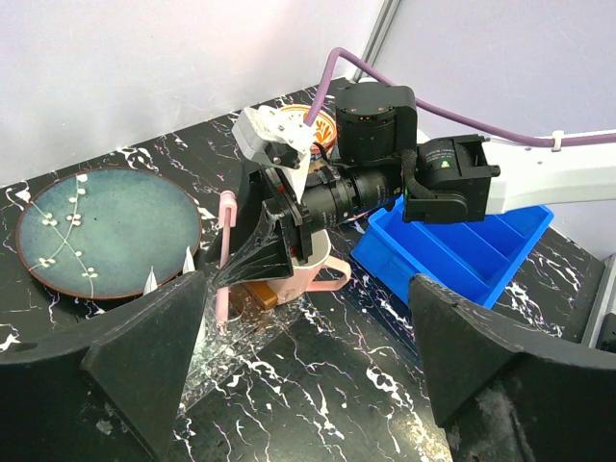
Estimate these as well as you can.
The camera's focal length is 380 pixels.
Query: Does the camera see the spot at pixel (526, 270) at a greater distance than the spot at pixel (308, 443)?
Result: yes
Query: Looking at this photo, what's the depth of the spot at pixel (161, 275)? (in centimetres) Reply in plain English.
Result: From the lens, the spot at pixel (161, 275) is about 45.8 centimeters away.
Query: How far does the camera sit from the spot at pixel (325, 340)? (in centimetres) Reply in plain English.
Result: The z-distance from the camera to the spot at pixel (325, 340) is 49.0 centimeters.
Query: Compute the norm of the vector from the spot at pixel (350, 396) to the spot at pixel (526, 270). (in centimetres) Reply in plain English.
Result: The spot at pixel (526, 270) lies at a distance from the spot at pixel (350, 396) of about 44.3 centimeters.
